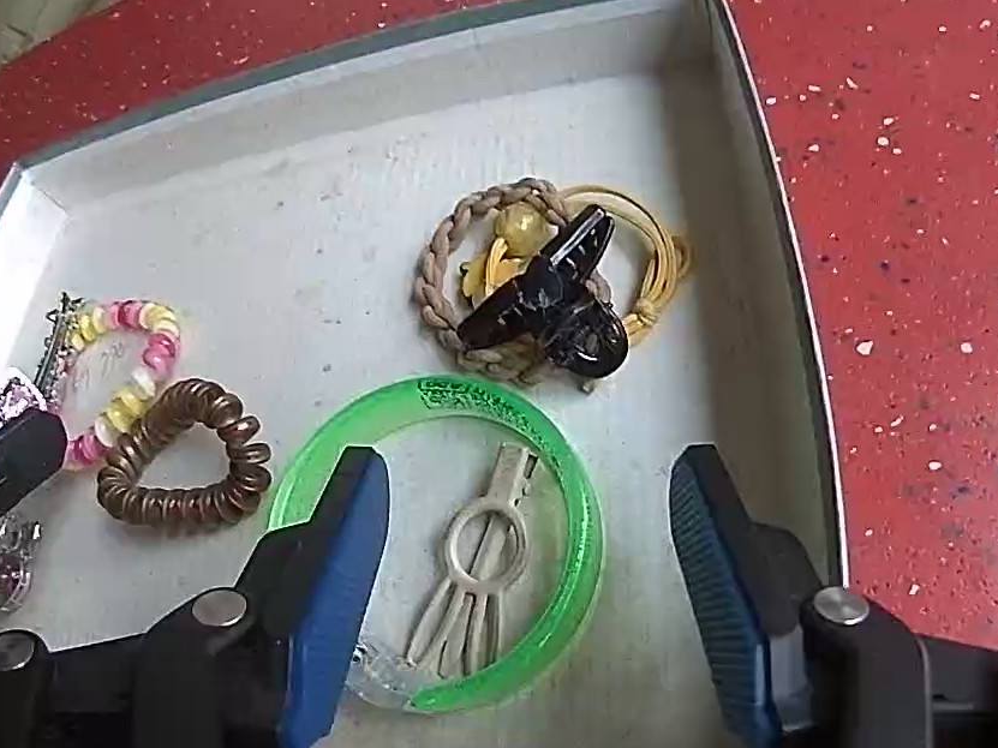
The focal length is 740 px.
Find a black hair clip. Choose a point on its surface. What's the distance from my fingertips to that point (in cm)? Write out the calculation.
Where the fingertips would meet: at (531, 484), depth ≈ 12.9 cm
Black hair clip: at (548, 303), depth ≈ 15.7 cm
Ahead = object depth - fingertip depth = 15.7 - 12.9 = 2.8 cm
Right of the fingertips ≈ 0.4 cm
Down from the fingertips ≈ -3.2 cm
Total distance = √(ahead² + right² + down²) = √(2.8² + 0.4² + (-3.2)²) = 4.3 cm
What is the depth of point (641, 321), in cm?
17.0
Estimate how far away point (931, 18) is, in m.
0.21
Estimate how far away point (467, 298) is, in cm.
18.8
